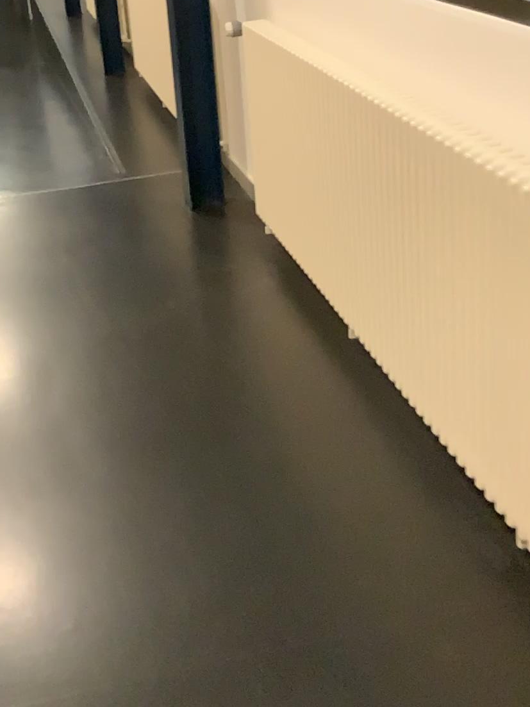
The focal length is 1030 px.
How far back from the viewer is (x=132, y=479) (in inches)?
102

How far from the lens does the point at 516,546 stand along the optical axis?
2.25m

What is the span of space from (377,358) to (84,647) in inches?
47.8

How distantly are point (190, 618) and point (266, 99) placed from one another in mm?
2054

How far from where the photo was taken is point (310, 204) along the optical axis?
10.6 ft

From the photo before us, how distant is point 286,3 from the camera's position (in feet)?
11.1

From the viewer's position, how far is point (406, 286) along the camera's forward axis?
2.53m

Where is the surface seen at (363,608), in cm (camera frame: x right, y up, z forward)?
(19, -50, 212)

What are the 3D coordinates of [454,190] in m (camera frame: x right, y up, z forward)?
(0.39, 0.34, 2.15)

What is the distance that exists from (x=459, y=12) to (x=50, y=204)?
8.98ft

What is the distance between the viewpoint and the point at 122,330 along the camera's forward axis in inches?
132

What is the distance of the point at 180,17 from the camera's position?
4223mm

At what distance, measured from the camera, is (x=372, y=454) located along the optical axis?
2606 mm

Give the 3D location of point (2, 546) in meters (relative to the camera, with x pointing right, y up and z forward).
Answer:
(-0.60, -0.44, 2.36)

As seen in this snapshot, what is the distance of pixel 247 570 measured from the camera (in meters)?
2.24
